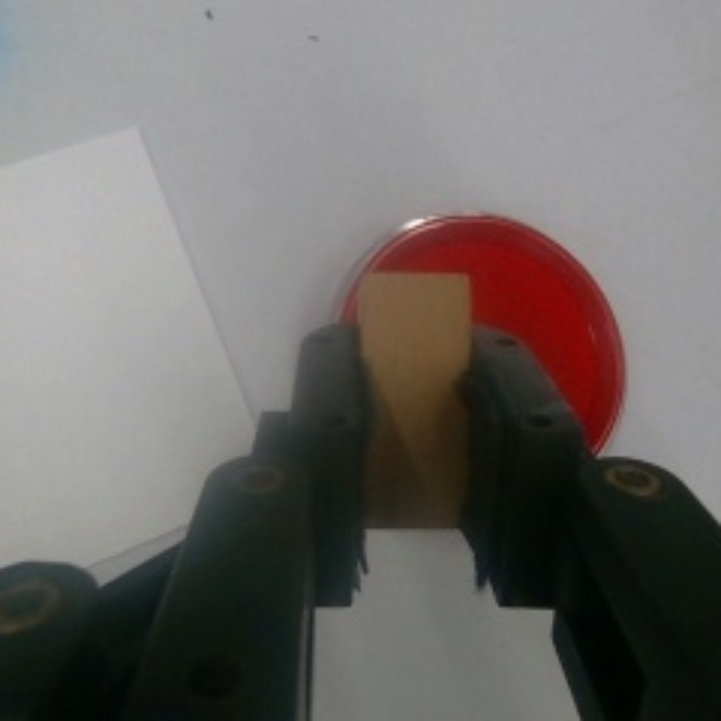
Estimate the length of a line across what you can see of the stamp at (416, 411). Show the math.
Real size ≈ 3.8 cm
Opposite edges: (416, 274), (416, 527)
Size in pixels = 527 − 274 = 253 px
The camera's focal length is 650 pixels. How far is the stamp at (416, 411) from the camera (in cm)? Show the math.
Distance = focal length × real size / size in pixels = 650 × 3.8 / 253 = 9.8 cm
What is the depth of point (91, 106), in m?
0.177
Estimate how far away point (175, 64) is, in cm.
18.4
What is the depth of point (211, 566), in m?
0.061
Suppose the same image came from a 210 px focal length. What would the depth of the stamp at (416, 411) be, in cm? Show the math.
Distance = focal length × real size / size in pixels = 210 × 3.8 / 253 = 3.2 cm
